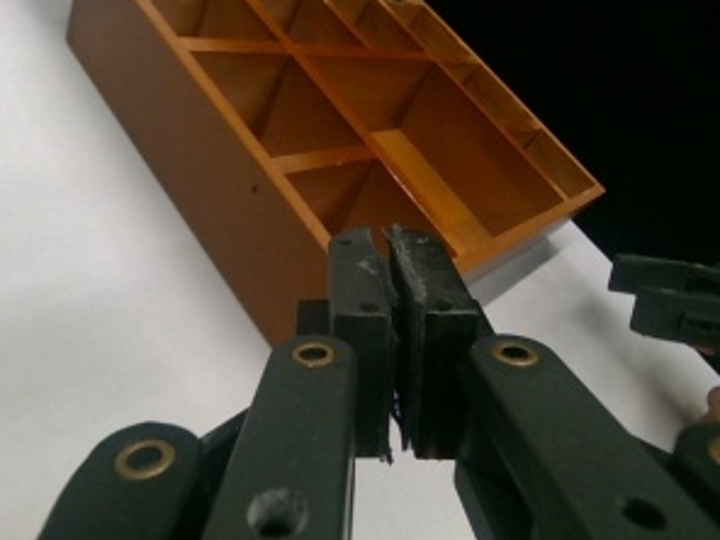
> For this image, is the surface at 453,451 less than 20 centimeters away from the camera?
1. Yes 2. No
1
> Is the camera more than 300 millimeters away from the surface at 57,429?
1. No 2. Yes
1
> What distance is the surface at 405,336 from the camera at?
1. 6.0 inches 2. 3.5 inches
2
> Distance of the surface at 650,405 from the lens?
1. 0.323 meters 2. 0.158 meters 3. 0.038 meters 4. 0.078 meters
1
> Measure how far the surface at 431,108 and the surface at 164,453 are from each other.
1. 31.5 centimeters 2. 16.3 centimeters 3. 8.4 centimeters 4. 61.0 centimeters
1
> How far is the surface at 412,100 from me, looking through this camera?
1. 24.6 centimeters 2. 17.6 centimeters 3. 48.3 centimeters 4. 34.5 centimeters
4
